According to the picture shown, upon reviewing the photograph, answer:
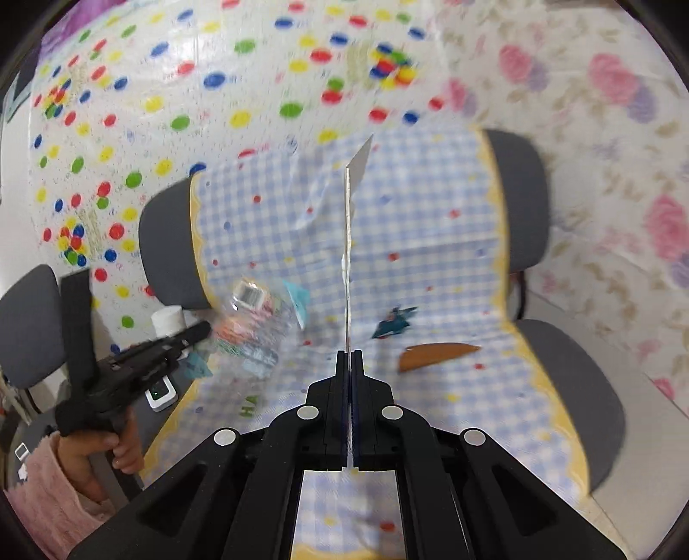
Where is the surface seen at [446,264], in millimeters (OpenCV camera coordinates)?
(171, -51, 437)

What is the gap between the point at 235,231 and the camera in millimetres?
439

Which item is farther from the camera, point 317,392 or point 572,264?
point 572,264

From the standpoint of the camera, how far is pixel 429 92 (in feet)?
1.839

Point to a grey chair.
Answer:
(577,388)

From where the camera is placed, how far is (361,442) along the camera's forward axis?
71 millimetres

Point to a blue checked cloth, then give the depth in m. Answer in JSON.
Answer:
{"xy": [431, 241], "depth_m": 0.425}

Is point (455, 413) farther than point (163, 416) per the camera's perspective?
No

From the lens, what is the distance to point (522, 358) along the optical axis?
14.15 inches

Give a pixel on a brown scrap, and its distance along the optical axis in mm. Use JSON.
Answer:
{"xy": [435, 354], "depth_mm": 411}

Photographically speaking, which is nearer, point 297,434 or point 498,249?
point 297,434

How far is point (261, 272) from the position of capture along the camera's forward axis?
450 millimetres

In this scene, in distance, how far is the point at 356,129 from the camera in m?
0.569

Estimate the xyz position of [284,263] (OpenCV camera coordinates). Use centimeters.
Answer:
(-10.7, -5.1, 44.1)

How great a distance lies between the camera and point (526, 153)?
1.175 feet

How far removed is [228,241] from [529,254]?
1.810 ft

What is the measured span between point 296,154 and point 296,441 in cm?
44.8

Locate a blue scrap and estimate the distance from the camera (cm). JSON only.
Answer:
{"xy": [394, 325], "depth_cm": 50.0}

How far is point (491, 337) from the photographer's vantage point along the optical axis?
1.405ft

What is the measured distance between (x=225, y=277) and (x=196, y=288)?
80 mm

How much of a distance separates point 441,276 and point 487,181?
0.627 feet
